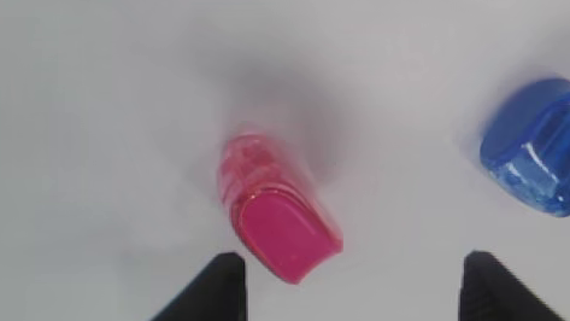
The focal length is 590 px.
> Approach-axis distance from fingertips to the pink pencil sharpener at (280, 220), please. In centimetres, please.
Approximately 2.5 centimetres.
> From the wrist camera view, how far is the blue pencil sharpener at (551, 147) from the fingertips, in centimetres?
Around 8.8 centimetres to the blue pencil sharpener at (551, 147).
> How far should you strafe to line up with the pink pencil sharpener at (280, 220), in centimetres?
For the pink pencil sharpener at (280, 220): 1.8 centimetres left.
